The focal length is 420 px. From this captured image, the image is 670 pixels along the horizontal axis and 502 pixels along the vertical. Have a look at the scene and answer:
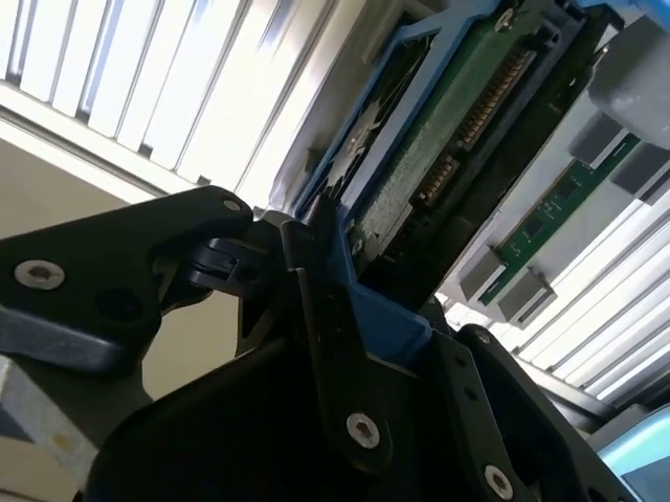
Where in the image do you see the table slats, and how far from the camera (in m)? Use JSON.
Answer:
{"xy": [137, 73], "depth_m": 0.243}

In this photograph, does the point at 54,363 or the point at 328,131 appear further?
the point at 328,131

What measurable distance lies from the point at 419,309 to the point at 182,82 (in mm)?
208

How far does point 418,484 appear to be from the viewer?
0.071 m

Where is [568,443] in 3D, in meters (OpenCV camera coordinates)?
(0.051, 0.042, 0.089)

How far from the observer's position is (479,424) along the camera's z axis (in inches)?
3.14

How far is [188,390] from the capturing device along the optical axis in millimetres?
69

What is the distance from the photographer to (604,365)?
34.3 cm

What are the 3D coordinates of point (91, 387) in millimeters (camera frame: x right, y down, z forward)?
(-37, 21, 63)

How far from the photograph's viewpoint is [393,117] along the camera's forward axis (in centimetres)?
14.2

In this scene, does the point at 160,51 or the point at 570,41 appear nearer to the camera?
the point at 570,41

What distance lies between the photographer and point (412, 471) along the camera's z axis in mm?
73

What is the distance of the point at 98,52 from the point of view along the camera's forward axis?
0.239 m

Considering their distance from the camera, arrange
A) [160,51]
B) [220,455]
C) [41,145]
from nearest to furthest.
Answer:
[220,455] < [160,51] < [41,145]

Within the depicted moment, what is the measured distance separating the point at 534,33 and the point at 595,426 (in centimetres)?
40.9

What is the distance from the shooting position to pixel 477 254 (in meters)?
0.282

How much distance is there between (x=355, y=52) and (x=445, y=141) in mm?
151

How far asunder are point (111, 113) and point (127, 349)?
0.241m
